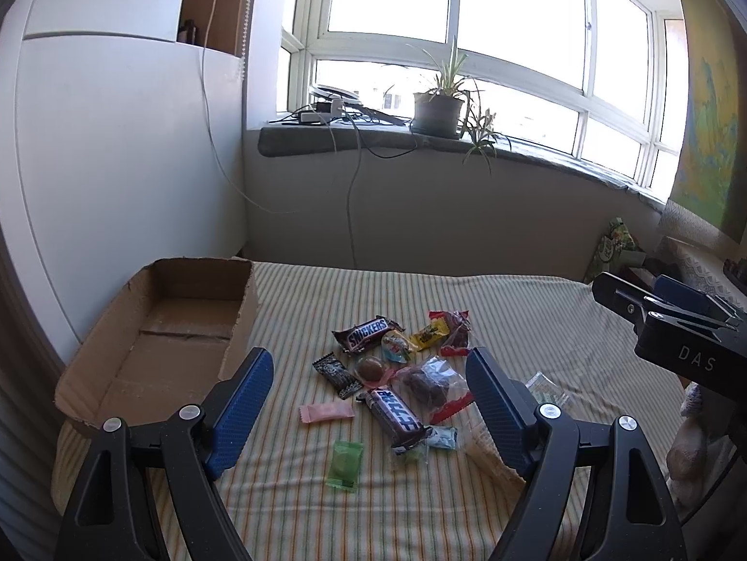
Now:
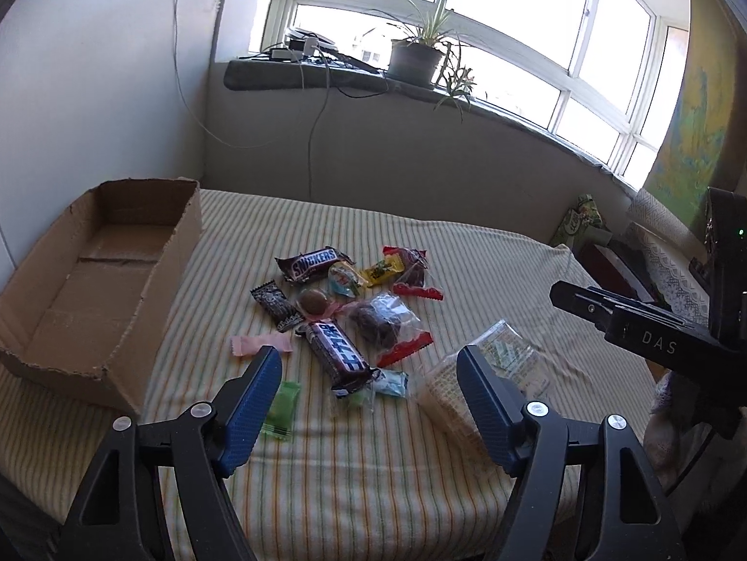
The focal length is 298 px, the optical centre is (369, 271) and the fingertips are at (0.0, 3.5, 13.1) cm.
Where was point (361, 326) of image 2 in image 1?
[414, 390]
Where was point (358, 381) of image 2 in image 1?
[414, 438]
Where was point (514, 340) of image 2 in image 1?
[550, 389]
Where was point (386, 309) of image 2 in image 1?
[436, 373]
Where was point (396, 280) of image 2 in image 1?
[443, 343]
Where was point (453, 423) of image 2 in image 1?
[497, 469]
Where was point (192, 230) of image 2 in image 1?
[252, 308]
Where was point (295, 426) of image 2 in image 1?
[361, 479]
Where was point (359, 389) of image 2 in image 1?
[415, 446]
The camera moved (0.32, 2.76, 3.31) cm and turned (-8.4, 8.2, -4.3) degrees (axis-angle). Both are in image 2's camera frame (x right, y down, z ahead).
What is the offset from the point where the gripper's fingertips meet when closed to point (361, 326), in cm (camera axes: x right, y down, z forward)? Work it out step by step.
In image 1: (414, 390)
Lens distortion: too large to triangulate
Estimated depth ≈ 25.2 cm
Right of the camera = (x − centre x) × depth / focal length = (361 − 369) × 25.2 / 298 = -0.7 cm
Down from the camera = (y − centre y) × depth / focal length = (326 − 271) × 25.2 / 298 = 4.7 cm
From the fingertips = (right, down, depth) − fingertips = (-0.7, 4.7, 25.2) − (0.0, 3.5, 13.1) = (-0.7, 1.2, 12.1) cm
Would the fingertips close on that exact spot? no
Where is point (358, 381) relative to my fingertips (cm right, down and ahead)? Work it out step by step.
In image 1: (414, 438)
Lens distortion: too large to triangulate
Estimated depth ≈ 20.7 cm
Right of the camera ≈ -0.8 cm
Down from the camera ≈ 8.0 cm
From the fingertips = (right, down, depth) − fingertips = (-0.8, 8.0, 20.7) − (0.0, 3.5, 13.1) = (-0.8, 4.5, 7.6) cm
Would the fingertips close on that exact spot? no
